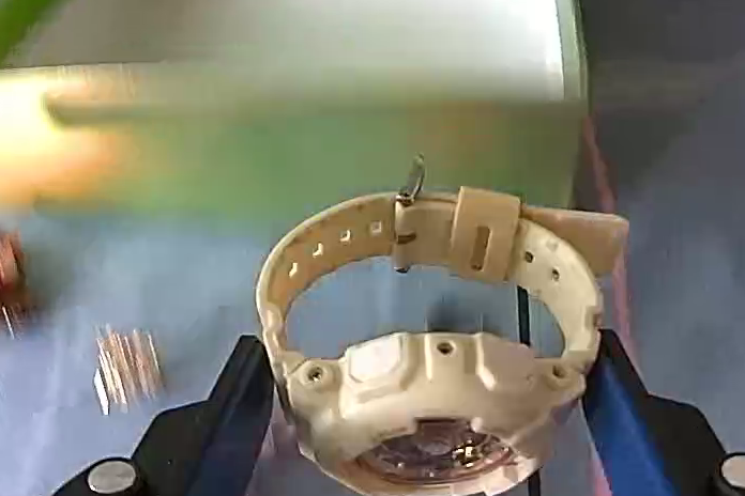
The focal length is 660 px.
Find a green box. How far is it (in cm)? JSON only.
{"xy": [265, 124], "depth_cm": 20.6}
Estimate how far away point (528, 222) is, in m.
0.131
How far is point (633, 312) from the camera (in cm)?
21.1
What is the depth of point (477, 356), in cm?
9.6
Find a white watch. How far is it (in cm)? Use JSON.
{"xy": [408, 413], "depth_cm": 9.2}
